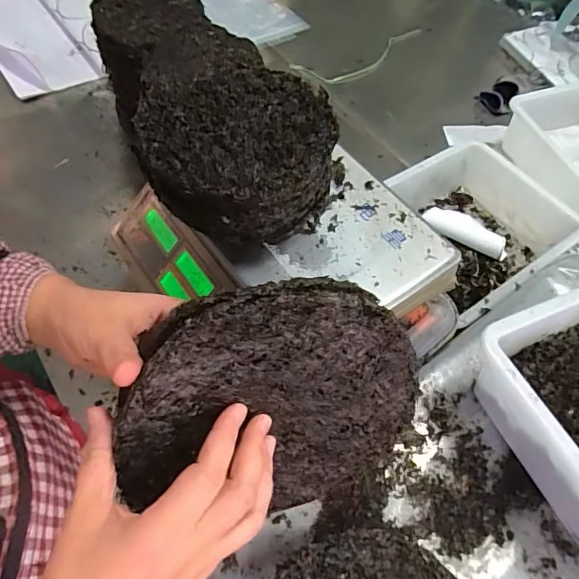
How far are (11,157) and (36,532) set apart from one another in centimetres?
85.2

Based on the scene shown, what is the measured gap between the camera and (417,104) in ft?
4.526

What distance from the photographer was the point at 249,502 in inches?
10.56

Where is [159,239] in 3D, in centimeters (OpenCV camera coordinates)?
(-16.4, -6.3, 59.1)

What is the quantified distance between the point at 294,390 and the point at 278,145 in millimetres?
289

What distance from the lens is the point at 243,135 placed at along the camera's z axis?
50.2 centimetres

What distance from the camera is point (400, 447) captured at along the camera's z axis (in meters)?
0.522

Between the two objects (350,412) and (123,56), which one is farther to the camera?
(123,56)

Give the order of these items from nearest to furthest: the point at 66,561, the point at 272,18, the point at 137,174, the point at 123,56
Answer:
the point at 66,561, the point at 123,56, the point at 137,174, the point at 272,18

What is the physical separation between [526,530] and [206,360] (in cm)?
41.7

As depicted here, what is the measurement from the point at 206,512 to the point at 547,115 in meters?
1.159

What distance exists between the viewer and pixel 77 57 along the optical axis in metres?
1.131

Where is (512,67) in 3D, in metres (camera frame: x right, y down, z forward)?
(0.633, -0.630, 1.326)

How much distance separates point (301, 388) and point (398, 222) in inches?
12.46

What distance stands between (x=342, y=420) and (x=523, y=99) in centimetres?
97.8

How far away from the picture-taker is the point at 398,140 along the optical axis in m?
1.152

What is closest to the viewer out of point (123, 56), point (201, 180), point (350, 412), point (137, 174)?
point (350, 412)

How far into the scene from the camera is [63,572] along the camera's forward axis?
0.799ft

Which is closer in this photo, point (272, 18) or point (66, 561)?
point (66, 561)

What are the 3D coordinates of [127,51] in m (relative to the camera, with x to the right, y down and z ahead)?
(-0.290, -0.425, 0.835)

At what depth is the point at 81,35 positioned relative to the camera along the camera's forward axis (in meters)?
1.137

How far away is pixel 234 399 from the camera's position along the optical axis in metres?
0.294
